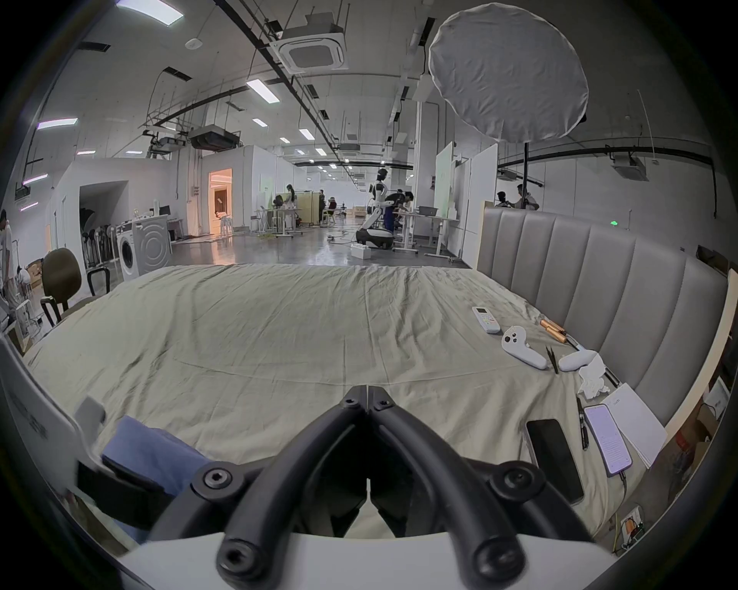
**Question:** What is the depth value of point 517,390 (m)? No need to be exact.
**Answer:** 0.32 m

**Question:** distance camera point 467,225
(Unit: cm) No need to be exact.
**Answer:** 310 cm

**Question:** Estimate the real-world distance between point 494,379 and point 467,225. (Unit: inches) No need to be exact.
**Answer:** 129 in

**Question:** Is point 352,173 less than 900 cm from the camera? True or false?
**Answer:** true

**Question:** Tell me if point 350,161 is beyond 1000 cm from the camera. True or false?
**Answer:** false

